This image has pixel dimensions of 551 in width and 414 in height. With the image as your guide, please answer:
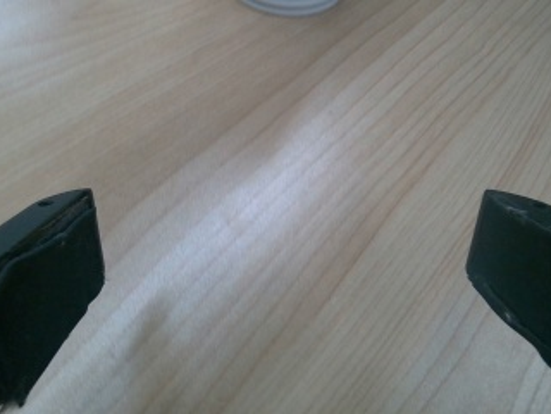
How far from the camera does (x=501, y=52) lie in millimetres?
204

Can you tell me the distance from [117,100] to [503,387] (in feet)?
0.592

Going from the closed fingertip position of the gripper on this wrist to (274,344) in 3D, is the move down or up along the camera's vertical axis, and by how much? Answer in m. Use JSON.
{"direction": "down", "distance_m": 0.038}

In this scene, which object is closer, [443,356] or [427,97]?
[443,356]

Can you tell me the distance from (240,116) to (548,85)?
6.32 inches

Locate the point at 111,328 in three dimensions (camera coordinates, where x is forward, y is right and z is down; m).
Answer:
(0.117, -0.053, 0.039)

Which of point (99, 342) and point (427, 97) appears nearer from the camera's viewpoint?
point (99, 342)

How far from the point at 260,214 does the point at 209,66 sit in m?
0.081

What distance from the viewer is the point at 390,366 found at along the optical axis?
12.2cm

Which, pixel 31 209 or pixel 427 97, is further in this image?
pixel 427 97

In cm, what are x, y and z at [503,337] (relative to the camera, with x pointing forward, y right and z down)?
(13.1, 7.9, 4.5)

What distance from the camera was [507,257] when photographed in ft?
0.249

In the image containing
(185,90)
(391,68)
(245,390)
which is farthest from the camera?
(391,68)

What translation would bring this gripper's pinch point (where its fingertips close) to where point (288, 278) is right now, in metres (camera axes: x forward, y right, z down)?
(0.018, -0.001, 0.019)

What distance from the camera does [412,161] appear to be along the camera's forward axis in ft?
0.531

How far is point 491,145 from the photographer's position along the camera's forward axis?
0.563 feet

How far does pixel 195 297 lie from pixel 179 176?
48mm

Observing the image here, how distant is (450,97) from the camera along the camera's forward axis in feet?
0.600

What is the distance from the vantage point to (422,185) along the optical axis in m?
0.156

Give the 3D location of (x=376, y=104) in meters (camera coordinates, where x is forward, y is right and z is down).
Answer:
(0.175, 0.047, -0.048)

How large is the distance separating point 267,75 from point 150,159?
6.9cm

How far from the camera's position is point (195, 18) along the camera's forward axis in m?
0.189

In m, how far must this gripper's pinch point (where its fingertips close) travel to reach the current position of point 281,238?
0.026

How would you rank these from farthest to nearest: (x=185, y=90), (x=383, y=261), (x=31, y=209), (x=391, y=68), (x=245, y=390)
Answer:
1. (x=391, y=68)
2. (x=185, y=90)
3. (x=383, y=261)
4. (x=245, y=390)
5. (x=31, y=209)

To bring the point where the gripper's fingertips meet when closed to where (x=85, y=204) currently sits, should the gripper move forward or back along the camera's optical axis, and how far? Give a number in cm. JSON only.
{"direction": "back", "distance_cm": 3.1}

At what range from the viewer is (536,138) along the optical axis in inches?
6.96

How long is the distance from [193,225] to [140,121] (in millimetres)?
54
